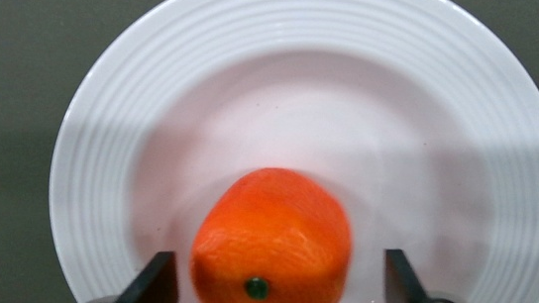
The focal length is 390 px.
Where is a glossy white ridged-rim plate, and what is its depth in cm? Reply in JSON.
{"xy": [135, 90], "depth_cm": 15.4}
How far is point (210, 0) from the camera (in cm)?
14.4
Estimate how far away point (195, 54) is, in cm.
15.2
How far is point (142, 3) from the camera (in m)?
0.174
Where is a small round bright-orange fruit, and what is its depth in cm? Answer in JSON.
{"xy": [272, 264], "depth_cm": 13.6}
